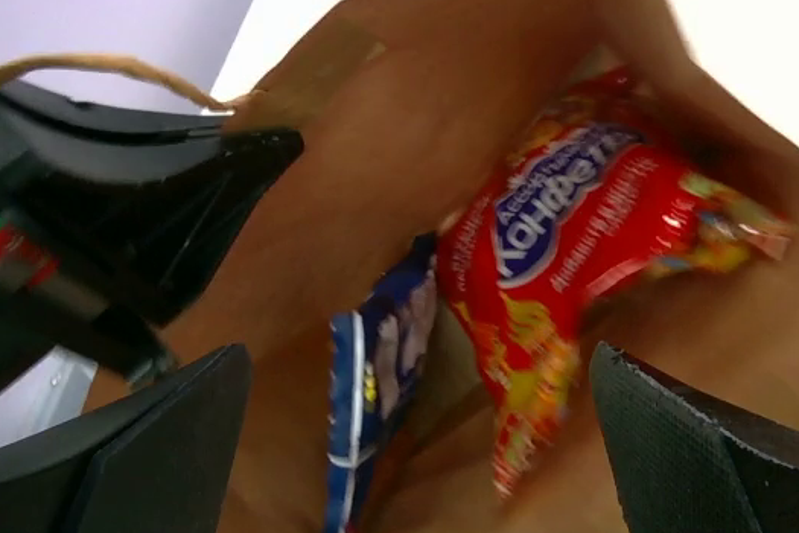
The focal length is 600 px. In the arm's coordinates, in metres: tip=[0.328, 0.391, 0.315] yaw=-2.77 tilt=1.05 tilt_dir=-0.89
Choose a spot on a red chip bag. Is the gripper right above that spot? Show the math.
Red chip bag: pixel (594, 210)
Spot straight below the gripper: (564, 335)
Gap right in the picture ≈ 0.014 m
Gap up in the picture ≈ 0.058 m
Picture right, in the arm's axes = (cos(yaw), sin(yaw)) = (cos(-2.77), sin(-2.77)) = (-0.932, -0.363)
Picture up, in the arm's axes = (-sin(yaw), cos(yaw)) = (0.363, -0.932)
Move = gap right * picture right + gap up * picture up = 0.014 * (-0.932, -0.363) + 0.058 * (0.363, -0.932) = (0.008, -0.059) m
Target = tip + move = (0.328, 0.391) + (0.008, -0.059) = (0.336, 0.332) m
Length of the move = sqrt(0.008^2 + (-0.059)^2) = 0.060 m
Lined up (within 0.02 m)? 0.060 >= 0.02, so no
